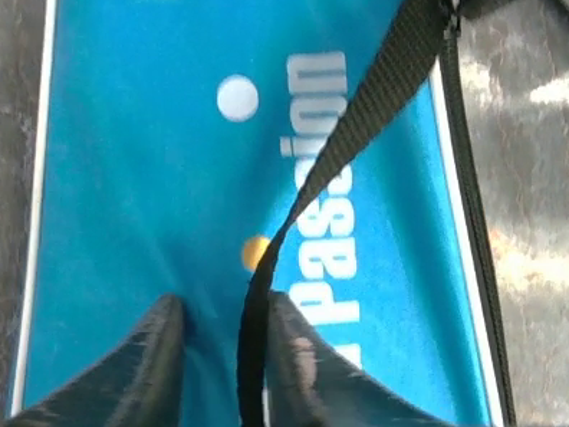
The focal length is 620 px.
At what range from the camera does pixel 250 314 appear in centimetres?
14.2

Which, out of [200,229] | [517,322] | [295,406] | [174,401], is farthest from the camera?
[517,322]

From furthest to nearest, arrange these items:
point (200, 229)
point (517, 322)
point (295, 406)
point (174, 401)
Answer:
1. point (517, 322)
2. point (200, 229)
3. point (174, 401)
4. point (295, 406)

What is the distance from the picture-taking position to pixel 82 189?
15.4 cm

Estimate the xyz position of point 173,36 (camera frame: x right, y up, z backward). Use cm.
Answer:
(-2.8, 4.4, -15.5)

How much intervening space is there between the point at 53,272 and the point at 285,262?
5.8 cm

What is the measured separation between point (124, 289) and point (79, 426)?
8.0 centimetres

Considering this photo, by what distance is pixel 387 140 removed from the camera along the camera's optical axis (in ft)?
0.514

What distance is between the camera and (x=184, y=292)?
0.149m

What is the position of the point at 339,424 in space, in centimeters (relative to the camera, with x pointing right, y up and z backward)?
(0.6, -2.5, -7.4)

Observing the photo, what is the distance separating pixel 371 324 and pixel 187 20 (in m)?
0.089

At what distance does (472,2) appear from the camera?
0.153 metres

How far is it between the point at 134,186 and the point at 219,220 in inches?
0.91

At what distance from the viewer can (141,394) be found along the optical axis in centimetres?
8.4

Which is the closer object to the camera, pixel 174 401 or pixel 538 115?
pixel 174 401

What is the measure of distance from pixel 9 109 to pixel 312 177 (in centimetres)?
12.2

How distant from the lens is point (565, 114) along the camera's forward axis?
31.2 centimetres

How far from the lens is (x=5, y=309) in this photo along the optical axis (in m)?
0.194

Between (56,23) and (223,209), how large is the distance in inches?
2.74

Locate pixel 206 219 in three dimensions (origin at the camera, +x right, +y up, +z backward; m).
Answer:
(-0.019, -0.001, -0.151)

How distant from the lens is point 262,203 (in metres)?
0.150

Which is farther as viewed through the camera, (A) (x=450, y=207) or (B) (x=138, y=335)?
(A) (x=450, y=207)
